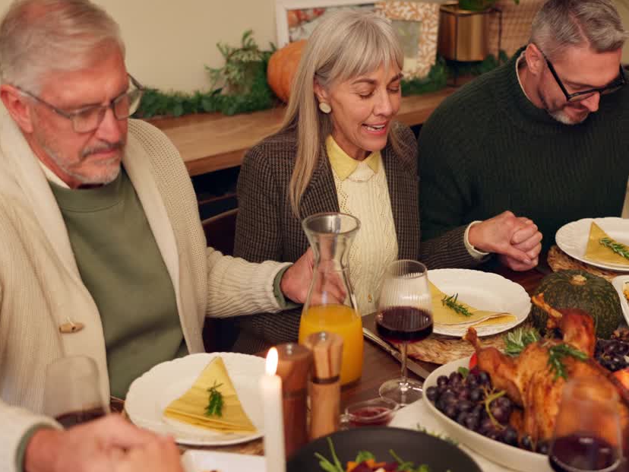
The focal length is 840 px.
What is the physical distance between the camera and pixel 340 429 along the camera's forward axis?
1.29 m

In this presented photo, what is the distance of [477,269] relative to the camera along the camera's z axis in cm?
213

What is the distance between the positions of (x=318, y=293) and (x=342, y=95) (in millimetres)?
787

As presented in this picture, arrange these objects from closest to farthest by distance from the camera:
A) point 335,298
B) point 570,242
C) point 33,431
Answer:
point 33,431 → point 335,298 → point 570,242

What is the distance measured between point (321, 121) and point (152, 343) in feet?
2.43

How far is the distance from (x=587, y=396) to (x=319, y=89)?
4.43ft

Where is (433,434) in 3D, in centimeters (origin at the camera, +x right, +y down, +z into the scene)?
(17, 29, 123)

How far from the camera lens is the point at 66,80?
1531 mm

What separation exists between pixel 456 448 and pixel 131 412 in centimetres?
54

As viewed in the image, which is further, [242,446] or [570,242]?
[570,242]

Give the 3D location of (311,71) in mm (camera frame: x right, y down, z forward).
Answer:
(-6, -417, 2137)

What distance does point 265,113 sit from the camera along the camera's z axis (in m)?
3.25

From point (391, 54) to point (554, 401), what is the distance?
116cm

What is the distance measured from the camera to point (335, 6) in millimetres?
3444

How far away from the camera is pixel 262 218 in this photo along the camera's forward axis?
212cm

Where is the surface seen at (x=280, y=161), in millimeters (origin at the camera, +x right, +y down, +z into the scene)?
(-84, -188, 2134)

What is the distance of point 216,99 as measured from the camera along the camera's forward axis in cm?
321

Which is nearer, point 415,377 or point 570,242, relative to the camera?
point 415,377

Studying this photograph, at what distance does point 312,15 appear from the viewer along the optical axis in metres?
3.39

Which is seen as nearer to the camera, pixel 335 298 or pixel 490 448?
pixel 490 448

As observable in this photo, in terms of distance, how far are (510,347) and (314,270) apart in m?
0.37

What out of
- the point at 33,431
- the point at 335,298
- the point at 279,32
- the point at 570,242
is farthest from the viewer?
the point at 279,32

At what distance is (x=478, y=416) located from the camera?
4.18ft
